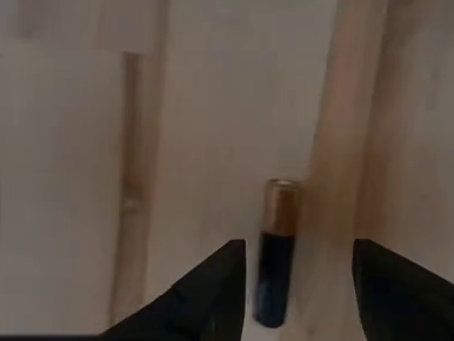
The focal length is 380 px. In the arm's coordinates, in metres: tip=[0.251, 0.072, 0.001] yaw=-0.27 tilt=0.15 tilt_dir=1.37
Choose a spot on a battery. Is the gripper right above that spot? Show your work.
Battery: at (276, 255)
Going straight down, the gripper lands at: (296, 254)
Error right in the picture ~ -0.006 m
Error up in the picture ~ -0.001 m
Picture right, in the arm's axes = (cos(yaw), sin(yaw)) = (cos(-0.27), sin(-0.27)) = (0.964, -0.267)
Picture up, in the arm's axes = (-sin(yaw), cos(yaw)) = (0.267, 0.964)
Move = error right * picture right + error up * picture up = -0.006 * (0.964, -0.267) + (-0.001) * (0.267, 0.964) = (-0.006, 0.001) m
Goal = tip + move = (0.251, 0.072) + (-0.006, 0.001) = (0.245, 0.073) m
Distance to move = sqrt((-0.006)**2 + 0.001**2) = 0.006 m
Lined up (within 0.02 m)? 0.006 < 0.02, so yes
